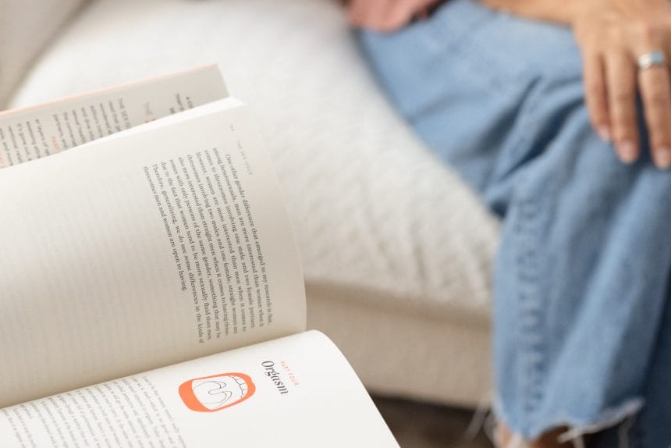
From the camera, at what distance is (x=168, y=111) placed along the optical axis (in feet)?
2.71

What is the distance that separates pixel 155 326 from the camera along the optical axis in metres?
0.72

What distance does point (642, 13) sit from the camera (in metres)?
1.12

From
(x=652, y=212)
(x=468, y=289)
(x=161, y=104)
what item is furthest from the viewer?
(x=468, y=289)

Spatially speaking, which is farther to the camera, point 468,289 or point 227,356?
point 468,289

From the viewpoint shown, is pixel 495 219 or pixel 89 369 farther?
pixel 495 219

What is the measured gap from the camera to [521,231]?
3.57ft

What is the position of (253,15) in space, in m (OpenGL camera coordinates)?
(-0.09, 0.24, -1.45)

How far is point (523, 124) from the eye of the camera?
3.73ft

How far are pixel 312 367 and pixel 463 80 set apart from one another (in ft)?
1.91

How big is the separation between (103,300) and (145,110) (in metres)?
0.16

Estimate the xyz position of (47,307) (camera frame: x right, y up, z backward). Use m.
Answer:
(-0.16, -0.05, -0.70)

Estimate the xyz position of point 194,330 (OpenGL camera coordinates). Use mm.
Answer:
(-82, -62, -721)

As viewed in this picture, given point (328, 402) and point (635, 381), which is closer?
point (328, 402)

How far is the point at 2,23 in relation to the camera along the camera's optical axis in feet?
4.51

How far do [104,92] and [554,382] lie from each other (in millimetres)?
464

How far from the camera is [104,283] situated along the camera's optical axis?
0.71m

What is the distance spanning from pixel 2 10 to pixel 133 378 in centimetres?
78

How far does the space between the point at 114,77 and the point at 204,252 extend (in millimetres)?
654

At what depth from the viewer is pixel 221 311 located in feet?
2.37

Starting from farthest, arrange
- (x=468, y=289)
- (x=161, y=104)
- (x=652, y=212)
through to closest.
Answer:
(x=468, y=289) → (x=652, y=212) → (x=161, y=104)

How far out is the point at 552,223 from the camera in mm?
1076

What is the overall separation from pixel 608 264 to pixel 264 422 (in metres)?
0.47
